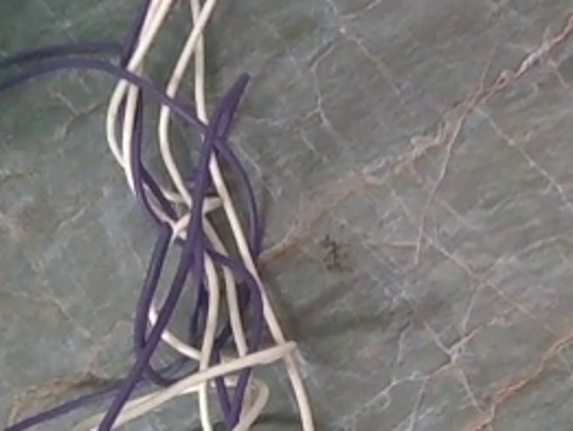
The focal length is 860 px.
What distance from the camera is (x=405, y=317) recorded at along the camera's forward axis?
0.17 meters

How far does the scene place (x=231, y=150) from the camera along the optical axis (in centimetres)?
19.2

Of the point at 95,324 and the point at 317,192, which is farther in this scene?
the point at 95,324

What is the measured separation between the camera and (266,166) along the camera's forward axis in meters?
0.19

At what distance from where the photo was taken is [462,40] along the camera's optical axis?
16.9 cm

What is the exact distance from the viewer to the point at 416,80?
0.17 m

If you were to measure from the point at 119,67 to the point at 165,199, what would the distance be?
0.03m

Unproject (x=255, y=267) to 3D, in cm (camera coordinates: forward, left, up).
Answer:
(18.7, 0.6, -1.1)

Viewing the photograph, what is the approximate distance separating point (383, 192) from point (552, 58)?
1.69 inches

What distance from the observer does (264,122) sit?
0.19m

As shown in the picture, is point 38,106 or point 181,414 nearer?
point 181,414

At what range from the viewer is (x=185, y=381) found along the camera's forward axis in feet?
0.55

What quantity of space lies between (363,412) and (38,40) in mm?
122

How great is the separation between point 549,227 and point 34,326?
12.5 cm

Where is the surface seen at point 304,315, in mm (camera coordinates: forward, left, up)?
(181, -4, -21)

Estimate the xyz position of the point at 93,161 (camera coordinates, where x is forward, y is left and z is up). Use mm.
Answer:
(210, 45, 13)

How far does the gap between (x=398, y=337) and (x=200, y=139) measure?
6.4cm

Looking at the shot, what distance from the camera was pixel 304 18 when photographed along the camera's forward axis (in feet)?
0.61

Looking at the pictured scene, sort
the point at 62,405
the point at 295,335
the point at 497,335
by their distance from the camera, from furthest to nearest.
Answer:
the point at 62,405, the point at 295,335, the point at 497,335

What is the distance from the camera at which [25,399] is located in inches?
8.43

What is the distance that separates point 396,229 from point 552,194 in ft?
0.11

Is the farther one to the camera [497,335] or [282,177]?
[282,177]

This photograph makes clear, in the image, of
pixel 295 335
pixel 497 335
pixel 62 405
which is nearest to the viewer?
pixel 497 335
